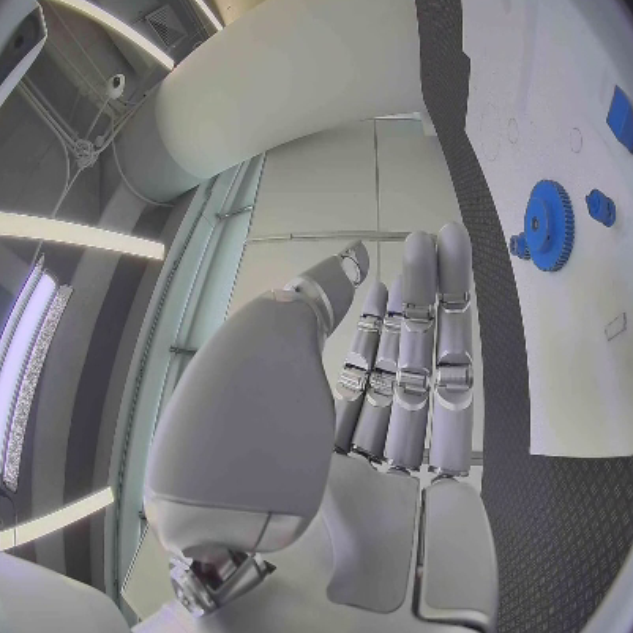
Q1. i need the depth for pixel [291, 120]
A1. 117.5 cm

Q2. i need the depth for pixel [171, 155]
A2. 128.1 cm

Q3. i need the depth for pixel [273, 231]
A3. 130.8 cm

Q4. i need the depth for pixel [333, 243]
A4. 116.2 cm

